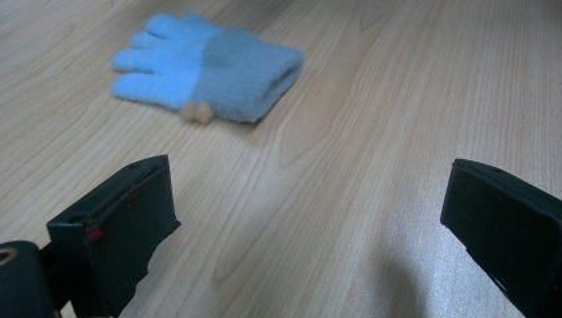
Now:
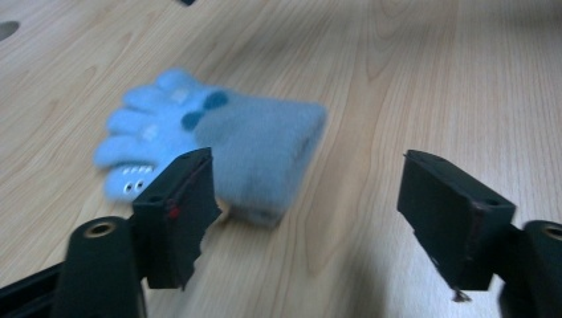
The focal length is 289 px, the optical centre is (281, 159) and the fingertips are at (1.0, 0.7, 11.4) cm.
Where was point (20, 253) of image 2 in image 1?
[32, 134]
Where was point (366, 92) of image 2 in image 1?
[356, 38]
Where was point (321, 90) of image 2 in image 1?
[316, 34]
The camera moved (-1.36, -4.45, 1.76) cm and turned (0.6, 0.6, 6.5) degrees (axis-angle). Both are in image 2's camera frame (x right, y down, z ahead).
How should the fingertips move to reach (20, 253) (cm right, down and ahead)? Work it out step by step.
Match in image 1: (32, 134)
Lens distortion: small
Corrected for the turn = (32, 134) rotated by (-0.6, -0.6, -6.5) degrees = (26, 166)
Disparity in y = 166 - 253 = -87 px
Pixels from centre = 166 - 159 = 7 px
Depth = (focal length × move down - pixels from centre × move ahead) / disparity = (289 × (-4.45) - 7 × 1.76) / (-87) = (-1286.05 - 12.32) / (-87) = -1298.37 / (-87) = 14.9 cm
Right of the camera ≈ -13.6 cm
Down from the camera ≈ 4.9 cm
From the fingertips = (right, down, depth) - fingertips = (-13.6, 4.9, 14.9) - (1.0, 0.7, 11.4) = (-14.6, 4.2, 3.5) cm
Is that point where the fingertips would close? no
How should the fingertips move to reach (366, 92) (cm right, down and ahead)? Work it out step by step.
Match in image 1: (356, 38)
Lens distortion: small
Corrected for the turn = (356, 38) rotated by (-0.6, -0.6, -6.5) degrees = (339, 34)
Disparity in y = 34 - 92 = -58 px
Pixels from centre = 34 - 159 = -125 px
Depth = (focal length × move down - pixels from centre × move ahead) / disparity = (289 × (-4.45) - (-125) × 1.76) / (-58) = (-1286.05 - (-220)) / (-58) = -1066.05 / (-58) = 18.4 cm
Right of the camera = (x - centre x) × depth / focal length = (366 - 281) × 18.4 / 289 = 5.4 cm
Down from the camera = (y - centre y) × depth / focal length = (92 - 159) × 18.4 / 289 = -4.3 cm
From the fingertips = (right, down, depth) - fingertips = (5.4, -4.3, 18.4) - (1.0, 0.7, 11.4) = (4.4, -5.0, 7.0) cm
Is that point where the fingertips would close? no
